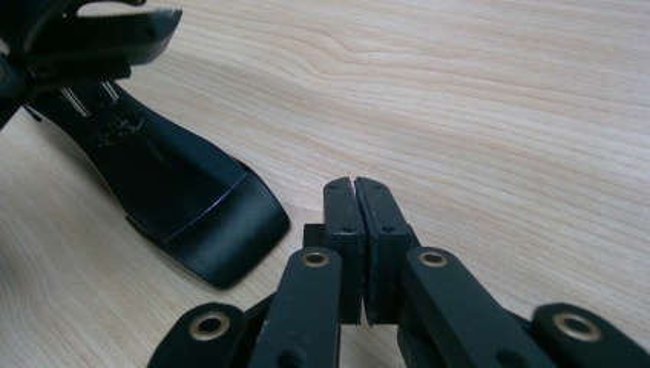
The distance between the lens and the case located at 177,200 is 13.8 centimetres.
The image puts point 357,209 at a depth of 8.7 centimetres.
The segment joining point 572,295 and the case located at 177,200 has a length of 14.7 centimetres.
Judging by eye, point 105,167 is 15.7 centimetres from the camera.
Comparing how far point 610,190 and point 193,126 are from the camera, the nearer is point 610,190.
